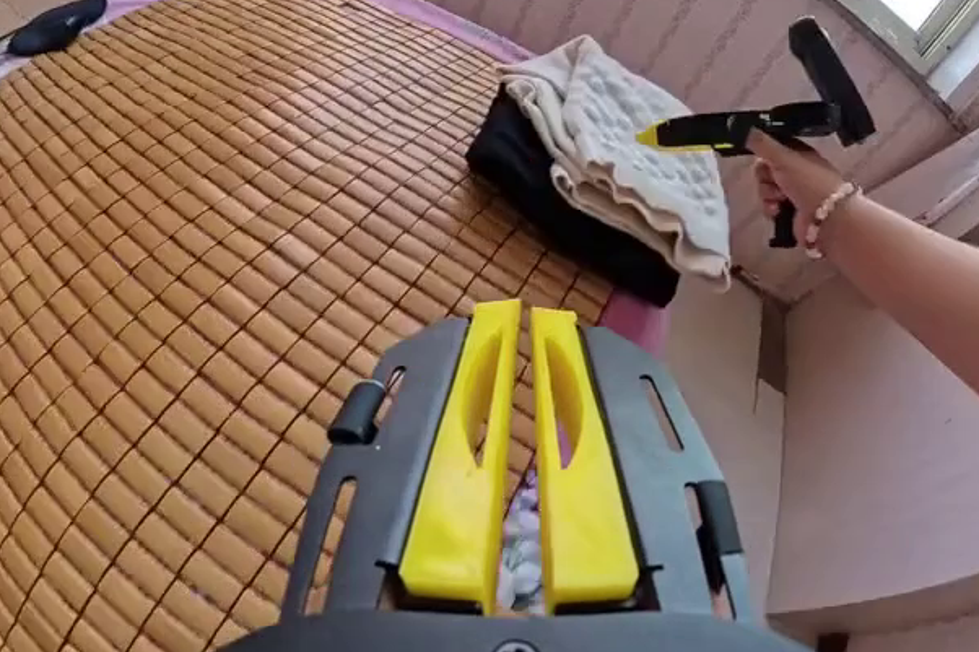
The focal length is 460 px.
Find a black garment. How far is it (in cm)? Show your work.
Position in the image: (509, 155)
Edges: (483, 125), (651, 302)
Apparent span = sqrt((651 - 483)^2 + (302 - 125)^2) = 244 px
Physical span ≈ 26.3 cm
Distance = focal length * physical span / apparent span = 460 * 26.3 / 244 = 49.6 cm
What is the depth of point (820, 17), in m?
0.949
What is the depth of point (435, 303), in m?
0.400
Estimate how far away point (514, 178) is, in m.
0.452
